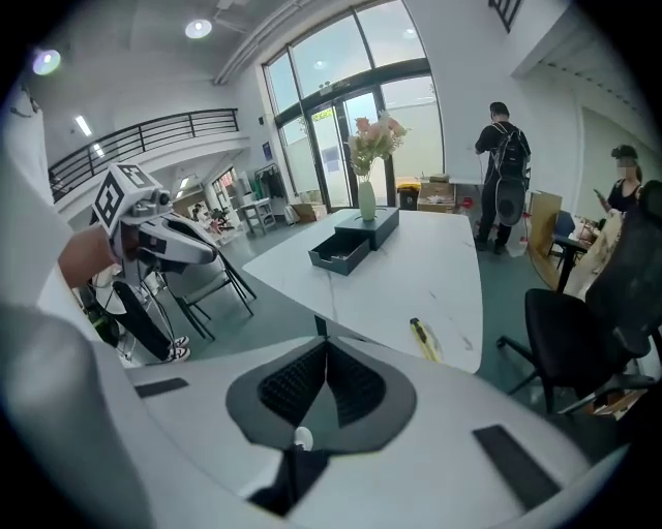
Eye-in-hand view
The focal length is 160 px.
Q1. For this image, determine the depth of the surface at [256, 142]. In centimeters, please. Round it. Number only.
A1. 342

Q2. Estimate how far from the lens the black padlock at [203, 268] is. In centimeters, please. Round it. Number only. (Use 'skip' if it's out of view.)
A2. skip

